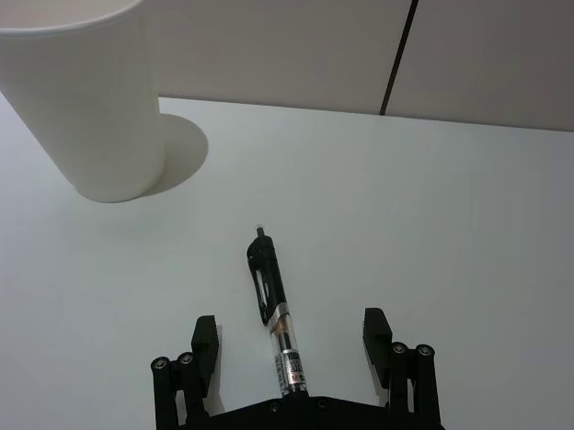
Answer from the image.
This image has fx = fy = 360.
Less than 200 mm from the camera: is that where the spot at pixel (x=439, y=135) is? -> no
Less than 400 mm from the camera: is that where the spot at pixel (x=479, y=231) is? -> yes
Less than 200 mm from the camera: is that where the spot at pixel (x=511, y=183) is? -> no
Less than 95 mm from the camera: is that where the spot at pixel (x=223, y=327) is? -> no
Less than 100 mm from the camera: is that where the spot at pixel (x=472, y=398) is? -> no
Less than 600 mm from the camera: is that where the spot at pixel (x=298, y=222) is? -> yes
